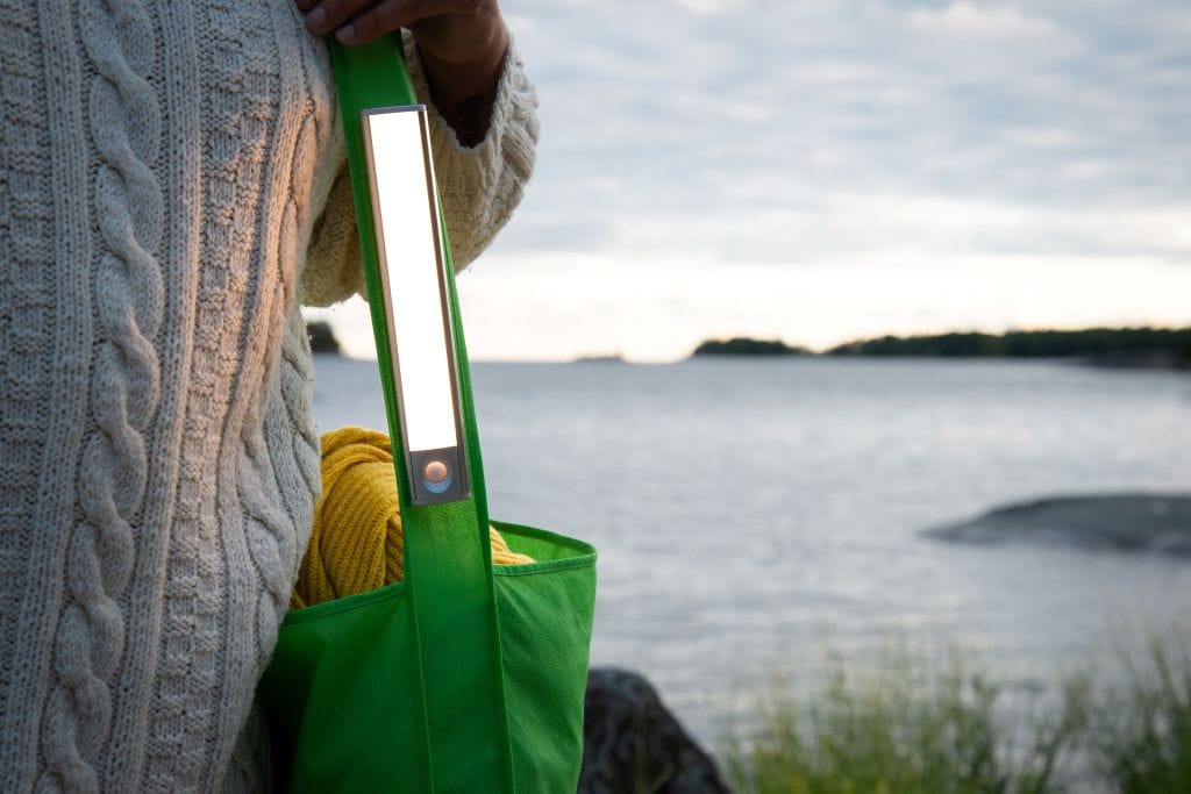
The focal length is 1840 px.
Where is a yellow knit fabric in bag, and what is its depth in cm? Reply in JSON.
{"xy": [361, 523], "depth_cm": 104.2}
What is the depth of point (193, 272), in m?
0.957
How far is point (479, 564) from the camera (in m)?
0.985
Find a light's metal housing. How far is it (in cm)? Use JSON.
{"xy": [416, 301], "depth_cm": 98.5}
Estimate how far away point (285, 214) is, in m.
0.993
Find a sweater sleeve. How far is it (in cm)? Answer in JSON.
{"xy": [455, 171], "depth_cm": 113.9}
